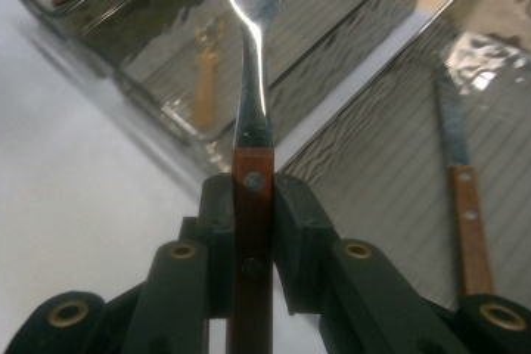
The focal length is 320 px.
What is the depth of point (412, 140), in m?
0.247
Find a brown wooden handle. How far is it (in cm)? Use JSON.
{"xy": [477, 283], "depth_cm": 19.3}
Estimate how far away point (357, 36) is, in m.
0.243
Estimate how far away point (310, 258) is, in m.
0.071
